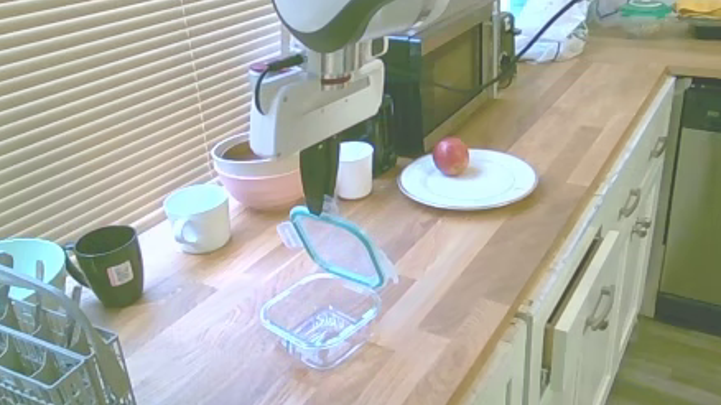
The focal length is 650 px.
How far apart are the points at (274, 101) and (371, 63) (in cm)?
14.7
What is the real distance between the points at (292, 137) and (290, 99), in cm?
4.1
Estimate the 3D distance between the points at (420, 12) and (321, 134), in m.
0.19
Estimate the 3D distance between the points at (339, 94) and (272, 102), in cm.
10.7
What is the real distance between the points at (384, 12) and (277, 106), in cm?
15.2
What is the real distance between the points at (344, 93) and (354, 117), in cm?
3.8
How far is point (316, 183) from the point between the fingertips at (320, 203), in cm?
3.8
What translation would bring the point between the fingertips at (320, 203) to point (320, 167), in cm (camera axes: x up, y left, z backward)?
4.2, -0.4, 4.4
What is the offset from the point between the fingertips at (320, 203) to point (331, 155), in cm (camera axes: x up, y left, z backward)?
5.5, -1.6, 3.1
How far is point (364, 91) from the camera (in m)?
0.75
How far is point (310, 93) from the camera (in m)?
0.66
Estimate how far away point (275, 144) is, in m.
0.64
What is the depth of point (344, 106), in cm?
72.5
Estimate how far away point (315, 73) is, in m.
0.67
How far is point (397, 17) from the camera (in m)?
0.56
